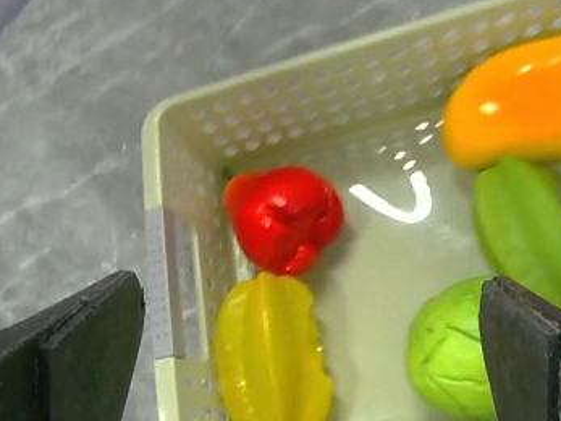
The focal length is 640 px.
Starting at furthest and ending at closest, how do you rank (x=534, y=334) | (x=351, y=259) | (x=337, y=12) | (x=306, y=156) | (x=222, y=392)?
(x=337, y=12), (x=306, y=156), (x=351, y=259), (x=222, y=392), (x=534, y=334)

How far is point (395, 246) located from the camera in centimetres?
37.2

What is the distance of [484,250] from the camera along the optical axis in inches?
12.97

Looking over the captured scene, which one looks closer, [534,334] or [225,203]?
[534,334]

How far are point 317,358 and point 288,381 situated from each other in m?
0.023

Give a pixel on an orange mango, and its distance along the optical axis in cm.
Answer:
[553, 96], 32.0 cm

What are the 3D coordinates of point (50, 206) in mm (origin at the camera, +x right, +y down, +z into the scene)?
(-166, -3, 479)

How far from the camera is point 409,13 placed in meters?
0.428

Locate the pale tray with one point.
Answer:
[291, 117]

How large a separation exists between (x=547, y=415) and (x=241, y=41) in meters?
0.408

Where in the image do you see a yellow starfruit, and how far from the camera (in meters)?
(272,365), 0.325 meters

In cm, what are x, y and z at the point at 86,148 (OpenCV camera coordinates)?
(-14.3, -4.6, 48.5)

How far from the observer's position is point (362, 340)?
14.17 inches

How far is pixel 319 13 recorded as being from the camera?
1.489ft

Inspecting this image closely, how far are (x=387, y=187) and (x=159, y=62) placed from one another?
0.691ft

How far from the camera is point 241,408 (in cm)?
32.7

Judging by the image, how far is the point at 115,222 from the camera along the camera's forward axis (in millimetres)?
453

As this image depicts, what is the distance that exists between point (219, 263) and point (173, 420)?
4.31 inches

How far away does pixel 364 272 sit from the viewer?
1.225 ft

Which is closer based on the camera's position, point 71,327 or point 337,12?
point 71,327
